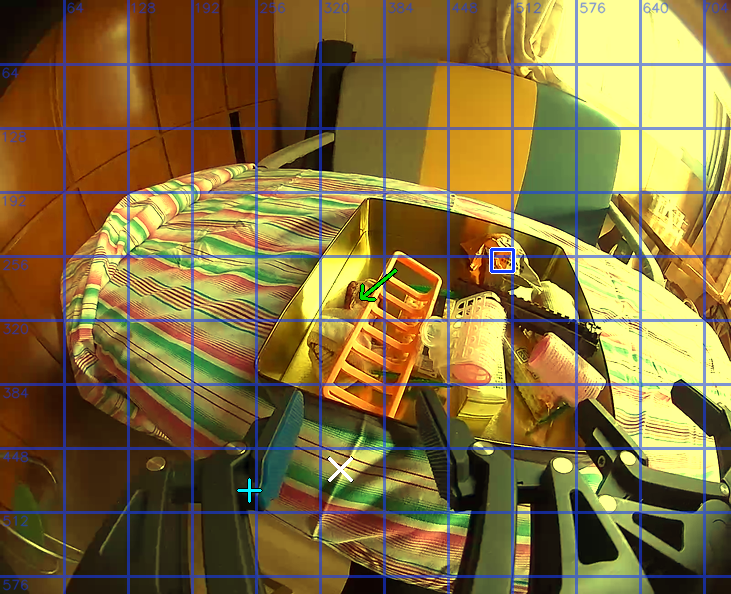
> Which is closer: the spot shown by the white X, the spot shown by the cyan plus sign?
spot shown by the cyan plus sign
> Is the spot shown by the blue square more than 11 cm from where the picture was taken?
Yes.
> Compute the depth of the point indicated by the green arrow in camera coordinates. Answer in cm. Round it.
22
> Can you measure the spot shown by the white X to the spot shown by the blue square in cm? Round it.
24
